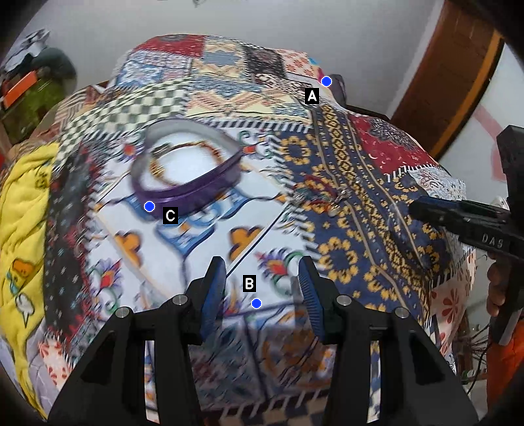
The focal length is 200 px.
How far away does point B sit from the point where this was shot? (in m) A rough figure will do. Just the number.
0.12
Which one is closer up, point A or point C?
point C
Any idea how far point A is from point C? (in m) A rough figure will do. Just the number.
0.83
